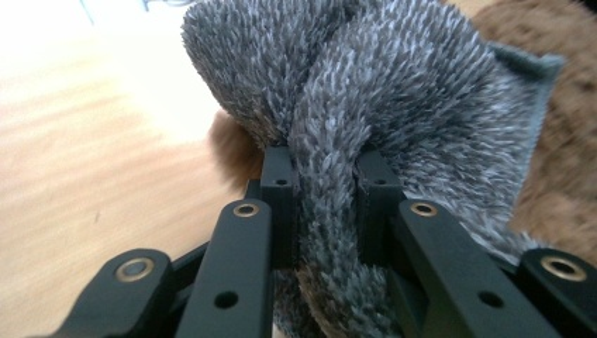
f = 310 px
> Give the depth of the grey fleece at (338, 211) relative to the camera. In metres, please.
The grey fleece at (338, 211) sits about 0.083 m away.
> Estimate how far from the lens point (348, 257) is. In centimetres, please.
Point (348, 257) sits about 8.1 cm away.
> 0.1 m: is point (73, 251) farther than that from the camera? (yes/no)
Yes
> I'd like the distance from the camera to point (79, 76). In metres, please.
I'd estimate 0.307 m.
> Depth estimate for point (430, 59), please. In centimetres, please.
It's roughly 9.4 cm from the lens.
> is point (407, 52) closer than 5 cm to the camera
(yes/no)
No
